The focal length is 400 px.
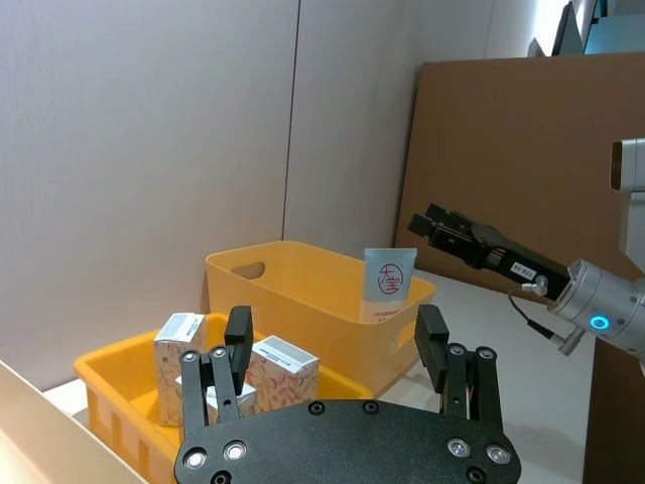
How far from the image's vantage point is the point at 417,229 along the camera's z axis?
0.375 meters

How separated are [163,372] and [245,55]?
1.418 ft

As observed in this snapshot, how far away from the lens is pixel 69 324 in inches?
17.62

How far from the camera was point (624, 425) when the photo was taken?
770mm

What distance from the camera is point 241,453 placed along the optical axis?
12.2cm

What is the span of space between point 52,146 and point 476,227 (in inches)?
16.89

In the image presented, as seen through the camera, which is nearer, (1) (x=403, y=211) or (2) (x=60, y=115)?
(2) (x=60, y=115)

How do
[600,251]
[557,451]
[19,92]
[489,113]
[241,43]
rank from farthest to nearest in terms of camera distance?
1. [489,113]
2. [600,251]
3. [241,43]
4. [557,451]
5. [19,92]

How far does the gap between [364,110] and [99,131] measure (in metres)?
0.546

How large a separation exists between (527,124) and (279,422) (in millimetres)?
887

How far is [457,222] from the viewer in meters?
0.426

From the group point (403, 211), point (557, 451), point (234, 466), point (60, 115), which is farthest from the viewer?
point (403, 211)

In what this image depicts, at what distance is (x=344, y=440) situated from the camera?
0.123 meters

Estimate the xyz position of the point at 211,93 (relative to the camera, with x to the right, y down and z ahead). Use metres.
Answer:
(-0.148, -0.202, 0.528)

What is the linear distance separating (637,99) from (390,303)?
635mm

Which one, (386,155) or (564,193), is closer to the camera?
(564,193)

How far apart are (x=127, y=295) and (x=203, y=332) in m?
0.142

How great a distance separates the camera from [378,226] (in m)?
1.008

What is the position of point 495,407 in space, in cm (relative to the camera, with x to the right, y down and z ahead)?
(6.3, 5.9, 14.2)

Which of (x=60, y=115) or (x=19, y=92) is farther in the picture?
(x=60, y=115)

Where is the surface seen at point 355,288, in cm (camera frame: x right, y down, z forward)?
(5.5, 7.3, 65.3)

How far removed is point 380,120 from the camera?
89.1 cm

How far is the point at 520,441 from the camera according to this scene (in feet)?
1.467
